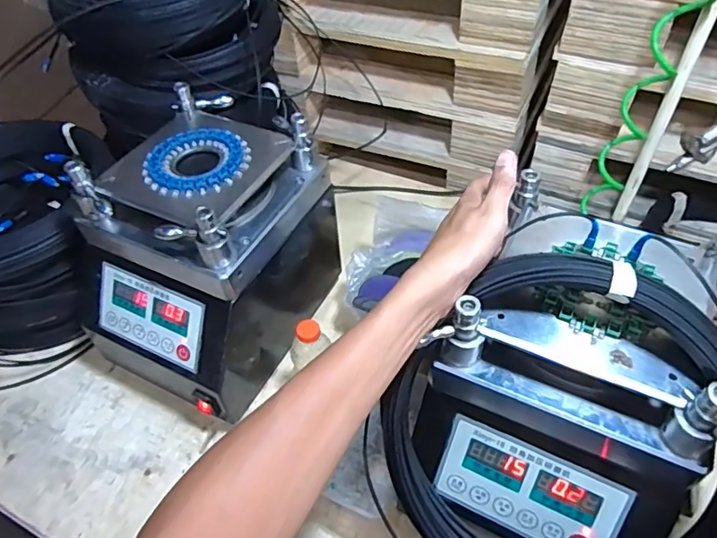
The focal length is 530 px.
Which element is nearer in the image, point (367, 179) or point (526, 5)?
point (526, 5)

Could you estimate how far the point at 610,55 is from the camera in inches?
30.90

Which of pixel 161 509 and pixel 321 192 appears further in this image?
pixel 321 192

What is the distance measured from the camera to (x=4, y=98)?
113.0 cm

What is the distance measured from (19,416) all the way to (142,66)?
1.730 feet

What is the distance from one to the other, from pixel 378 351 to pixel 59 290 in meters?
0.541

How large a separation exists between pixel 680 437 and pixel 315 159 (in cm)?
46.0

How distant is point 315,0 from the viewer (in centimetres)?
106.1

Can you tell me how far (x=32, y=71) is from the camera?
113.9cm

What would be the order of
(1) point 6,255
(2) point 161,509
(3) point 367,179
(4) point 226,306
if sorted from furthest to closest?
(3) point 367,179, (1) point 6,255, (4) point 226,306, (2) point 161,509

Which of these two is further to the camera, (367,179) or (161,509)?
(367,179)

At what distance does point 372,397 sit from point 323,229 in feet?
1.518

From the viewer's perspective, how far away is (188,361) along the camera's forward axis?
60.4 centimetres

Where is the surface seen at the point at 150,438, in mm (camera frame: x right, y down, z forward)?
(-266, 216, 678)

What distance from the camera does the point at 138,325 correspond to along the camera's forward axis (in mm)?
629

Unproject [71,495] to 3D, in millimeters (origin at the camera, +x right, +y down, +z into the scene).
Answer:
(-342, 269, 630)

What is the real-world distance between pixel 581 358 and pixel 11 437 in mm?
694

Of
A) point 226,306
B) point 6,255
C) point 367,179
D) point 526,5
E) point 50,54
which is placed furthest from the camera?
point 50,54

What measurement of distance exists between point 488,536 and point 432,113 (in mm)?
747

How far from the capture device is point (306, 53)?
1070mm

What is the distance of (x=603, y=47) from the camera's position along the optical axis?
78.3cm

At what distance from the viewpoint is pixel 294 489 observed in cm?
33.9

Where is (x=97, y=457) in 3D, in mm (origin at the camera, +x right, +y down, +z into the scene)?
(-326, 235, 661)
